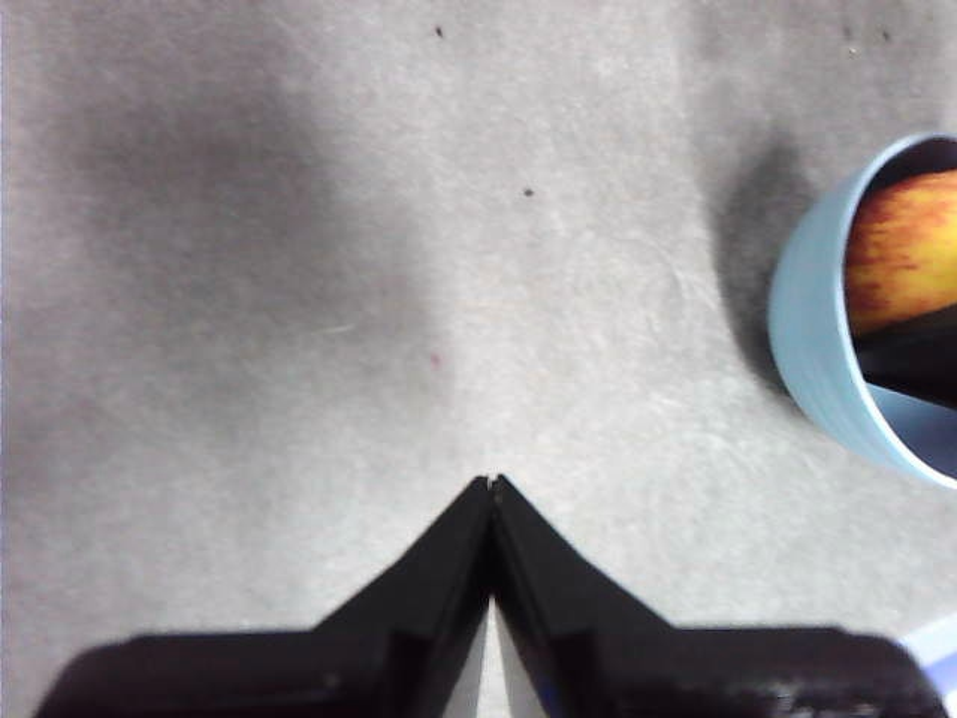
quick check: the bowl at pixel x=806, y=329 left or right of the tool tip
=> right
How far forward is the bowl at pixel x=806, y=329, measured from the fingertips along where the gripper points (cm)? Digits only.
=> 9.2
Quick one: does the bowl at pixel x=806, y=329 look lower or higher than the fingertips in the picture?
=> higher
